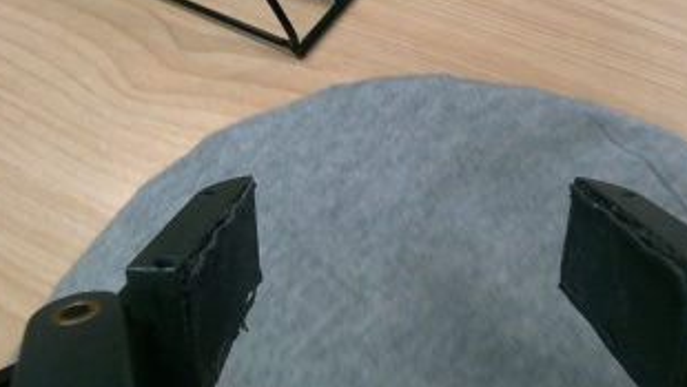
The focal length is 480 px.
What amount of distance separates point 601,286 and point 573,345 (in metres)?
0.05

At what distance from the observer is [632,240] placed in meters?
0.07

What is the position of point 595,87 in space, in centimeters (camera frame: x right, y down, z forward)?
(9.4, -4.0, 17.3)

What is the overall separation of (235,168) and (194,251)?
0.307 ft

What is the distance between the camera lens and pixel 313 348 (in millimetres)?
136

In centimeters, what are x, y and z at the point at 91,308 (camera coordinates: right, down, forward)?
(-3.3, 1.5, 6.6)

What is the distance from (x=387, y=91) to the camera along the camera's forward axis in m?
0.17

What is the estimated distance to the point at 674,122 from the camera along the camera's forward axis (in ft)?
0.54

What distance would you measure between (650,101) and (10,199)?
0.750 feet

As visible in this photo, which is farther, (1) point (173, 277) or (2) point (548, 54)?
(2) point (548, 54)

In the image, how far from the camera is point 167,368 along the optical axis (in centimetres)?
6.9

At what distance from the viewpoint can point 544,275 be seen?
0.14 meters

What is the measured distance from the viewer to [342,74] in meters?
0.18

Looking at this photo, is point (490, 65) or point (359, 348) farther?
point (490, 65)

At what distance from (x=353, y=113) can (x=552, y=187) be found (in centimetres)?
7.0

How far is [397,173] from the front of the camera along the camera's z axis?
156 millimetres

